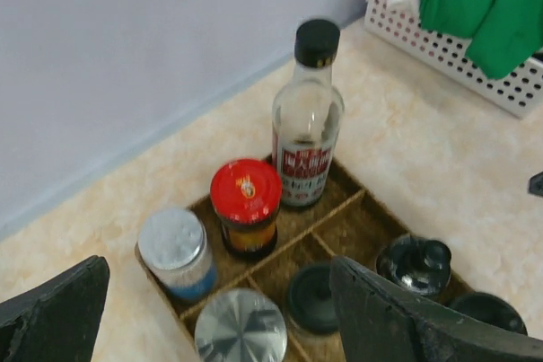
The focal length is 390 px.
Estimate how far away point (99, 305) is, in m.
0.139
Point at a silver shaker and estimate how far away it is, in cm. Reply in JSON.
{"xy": [176, 252], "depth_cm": 32.6}
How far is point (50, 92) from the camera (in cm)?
43.4
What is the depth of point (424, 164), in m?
0.502
